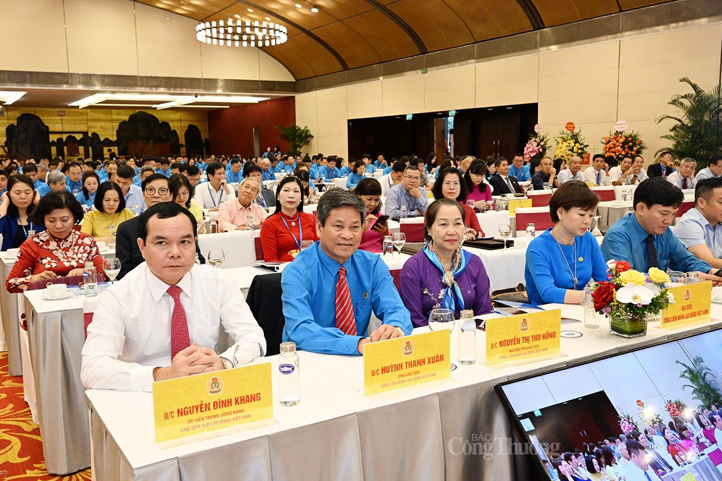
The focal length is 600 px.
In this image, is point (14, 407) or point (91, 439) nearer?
point (91, 439)

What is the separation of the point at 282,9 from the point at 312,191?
932 centimetres

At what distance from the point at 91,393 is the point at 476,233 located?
135 inches

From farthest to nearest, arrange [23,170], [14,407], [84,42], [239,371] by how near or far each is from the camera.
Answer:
[84,42] → [23,170] → [14,407] → [239,371]

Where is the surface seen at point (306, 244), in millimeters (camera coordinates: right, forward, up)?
(-322, 3553, -25)

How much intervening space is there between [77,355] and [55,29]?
17.3 meters

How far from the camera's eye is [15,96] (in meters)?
18.8

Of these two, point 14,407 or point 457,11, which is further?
point 457,11

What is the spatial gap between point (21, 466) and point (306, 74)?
1932cm

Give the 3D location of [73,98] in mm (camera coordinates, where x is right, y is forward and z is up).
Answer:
(-9662, 20354, 4771)

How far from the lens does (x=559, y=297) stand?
8.90ft

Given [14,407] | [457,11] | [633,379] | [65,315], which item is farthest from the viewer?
[457,11]

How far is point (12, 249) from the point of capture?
4.48 meters

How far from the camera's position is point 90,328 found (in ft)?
6.43

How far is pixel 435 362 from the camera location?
5.91 feet

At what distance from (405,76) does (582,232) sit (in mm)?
14719

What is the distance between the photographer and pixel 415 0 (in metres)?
14.0

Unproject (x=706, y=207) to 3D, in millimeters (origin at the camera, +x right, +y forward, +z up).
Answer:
(2083, 3622, 196)

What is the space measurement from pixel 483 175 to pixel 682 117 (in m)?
5.63

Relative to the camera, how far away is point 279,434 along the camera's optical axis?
4.94ft

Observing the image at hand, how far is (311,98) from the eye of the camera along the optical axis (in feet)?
69.0

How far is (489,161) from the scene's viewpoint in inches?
409

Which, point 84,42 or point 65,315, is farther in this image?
point 84,42
